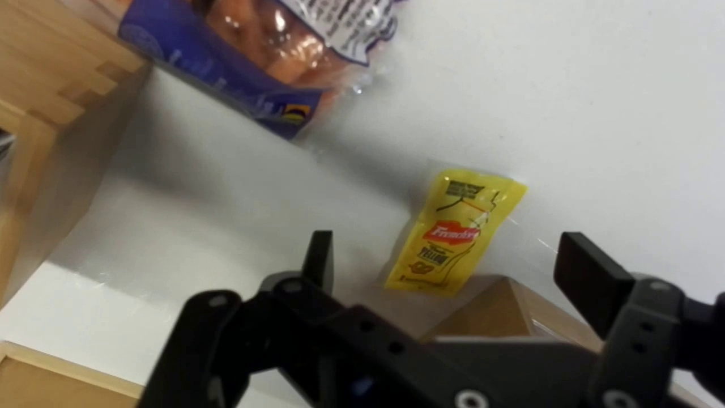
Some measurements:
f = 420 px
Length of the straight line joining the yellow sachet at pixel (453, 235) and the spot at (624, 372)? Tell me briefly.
Estimated: 12.5 cm.
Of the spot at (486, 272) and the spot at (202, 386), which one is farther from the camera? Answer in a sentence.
It's the spot at (486, 272).
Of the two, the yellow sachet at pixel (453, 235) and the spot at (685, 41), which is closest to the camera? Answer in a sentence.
I'd say the spot at (685, 41).
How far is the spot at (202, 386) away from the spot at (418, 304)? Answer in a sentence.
It's about 16.8 cm.
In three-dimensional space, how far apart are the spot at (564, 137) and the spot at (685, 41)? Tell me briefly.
Best guess: 5.1 cm.
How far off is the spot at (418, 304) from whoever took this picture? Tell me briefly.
Maybe 23.5 cm.
